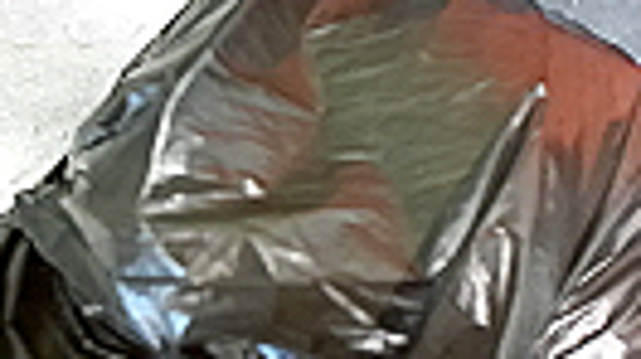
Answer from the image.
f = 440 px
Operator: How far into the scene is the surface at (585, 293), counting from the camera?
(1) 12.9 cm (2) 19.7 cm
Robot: (1) 12.9 cm
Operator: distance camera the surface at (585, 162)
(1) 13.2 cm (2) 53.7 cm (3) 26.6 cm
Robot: (1) 13.2 cm
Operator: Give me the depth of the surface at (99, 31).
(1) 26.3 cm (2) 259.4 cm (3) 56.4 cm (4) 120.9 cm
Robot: (1) 26.3 cm
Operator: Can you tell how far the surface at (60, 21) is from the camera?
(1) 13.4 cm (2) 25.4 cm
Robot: (2) 25.4 cm
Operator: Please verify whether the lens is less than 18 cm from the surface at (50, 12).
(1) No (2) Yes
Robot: (1) No
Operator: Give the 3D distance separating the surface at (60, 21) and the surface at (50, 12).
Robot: 0.7 cm
